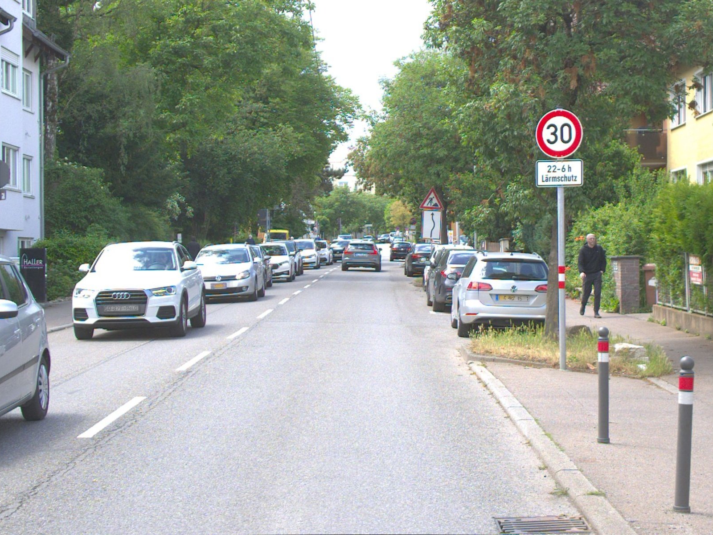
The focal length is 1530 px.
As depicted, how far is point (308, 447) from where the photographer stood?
38.1 ft

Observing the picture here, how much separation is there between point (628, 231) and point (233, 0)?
27483 millimetres

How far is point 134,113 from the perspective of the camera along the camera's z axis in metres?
53.7

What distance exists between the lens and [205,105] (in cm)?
5941

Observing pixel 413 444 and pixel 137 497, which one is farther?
pixel 413 444

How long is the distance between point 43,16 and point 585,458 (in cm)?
3962

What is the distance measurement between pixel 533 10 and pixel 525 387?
5.27 m

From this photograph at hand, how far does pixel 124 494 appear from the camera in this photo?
31.0 ft

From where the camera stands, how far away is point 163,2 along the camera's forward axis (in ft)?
172

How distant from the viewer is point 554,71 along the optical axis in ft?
63.4

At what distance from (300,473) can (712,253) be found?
14.9 metres

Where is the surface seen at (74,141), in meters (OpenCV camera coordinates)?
(-10.15, -4.49, 54.98)

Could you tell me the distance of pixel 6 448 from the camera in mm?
11536

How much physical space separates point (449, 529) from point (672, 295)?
20.7 metres

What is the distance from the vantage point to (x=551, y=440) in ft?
39.1

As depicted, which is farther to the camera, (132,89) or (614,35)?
(132,89)

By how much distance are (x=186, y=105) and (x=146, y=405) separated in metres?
47.5

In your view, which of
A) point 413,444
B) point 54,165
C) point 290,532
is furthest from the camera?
point 54,165

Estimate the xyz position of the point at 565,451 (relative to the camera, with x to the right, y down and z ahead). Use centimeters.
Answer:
(154, 134, 1123)

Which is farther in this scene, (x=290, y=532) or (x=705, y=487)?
(x=705, y=487)

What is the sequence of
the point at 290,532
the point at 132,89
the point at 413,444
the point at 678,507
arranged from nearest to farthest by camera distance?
the point at 290,532, the point at 678,507, the point at 413,444, the point at 132,89

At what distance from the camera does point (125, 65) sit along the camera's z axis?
178ft

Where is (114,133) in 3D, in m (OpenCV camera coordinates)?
(-8.79, -4.84, 55.51)
